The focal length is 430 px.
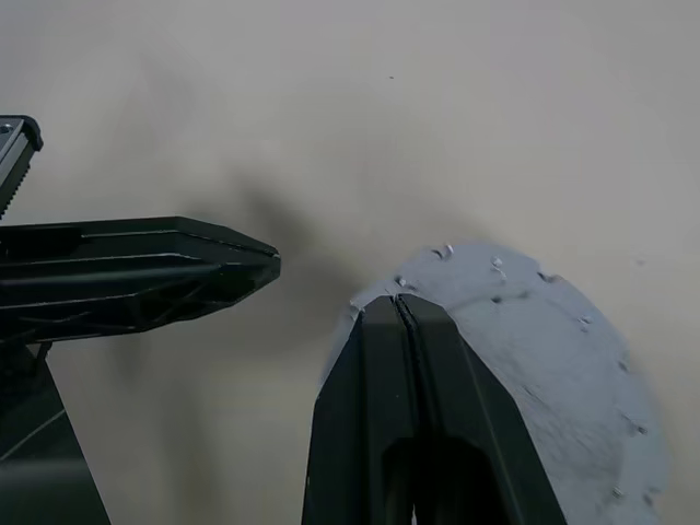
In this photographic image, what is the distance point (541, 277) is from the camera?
114mm

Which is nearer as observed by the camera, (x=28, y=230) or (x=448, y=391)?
(x=448, y=391)

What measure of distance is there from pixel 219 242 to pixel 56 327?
0.149 ft

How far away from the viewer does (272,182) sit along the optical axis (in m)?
0.220

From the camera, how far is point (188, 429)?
161mm

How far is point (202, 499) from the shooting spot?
15.2cm

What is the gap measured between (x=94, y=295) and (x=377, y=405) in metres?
0.079

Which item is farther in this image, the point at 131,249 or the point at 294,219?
the point at 294,219

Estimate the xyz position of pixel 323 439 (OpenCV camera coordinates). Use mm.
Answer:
(-3, 25, 61)

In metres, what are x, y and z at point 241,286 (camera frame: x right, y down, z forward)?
(-0.030, 0.007, 0.123)

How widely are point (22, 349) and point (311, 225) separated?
0.120m

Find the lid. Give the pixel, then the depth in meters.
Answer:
[546,360], 0.102 meters

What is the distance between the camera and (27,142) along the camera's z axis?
0.142 m

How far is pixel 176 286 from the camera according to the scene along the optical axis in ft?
0.364

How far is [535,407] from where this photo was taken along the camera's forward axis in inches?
3.77

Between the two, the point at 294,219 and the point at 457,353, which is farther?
the point at 294,219

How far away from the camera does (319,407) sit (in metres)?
0.066

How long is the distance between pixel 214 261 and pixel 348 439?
0.069 metres
